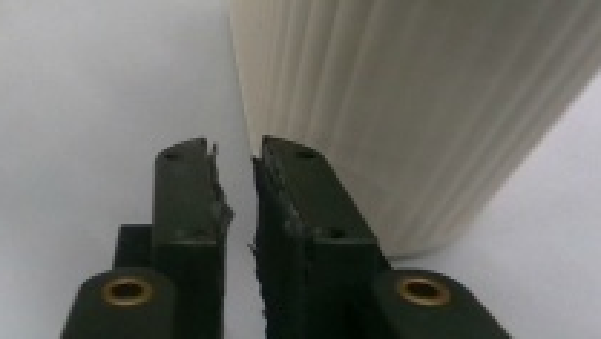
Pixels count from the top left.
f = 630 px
What is the distance between the camera and the spot at (168, 84)?
Answer:
around 16.0 centimeters
Give the range difference of the spot at (47, 44) relative to the spot at (15, 254).
Answer:
around 3.0 centimeters
Please tell me the depth of the spot at (277, 38) as seen from the camera.
Answer:
around 9.6 centimeters
How far into the scene is the spot at (481, 288), counting from the camera?
Answer:
around 14.3 centimeters
i need the depth for the spot at (15, 142)
Answer:
around 14.6 centimeters
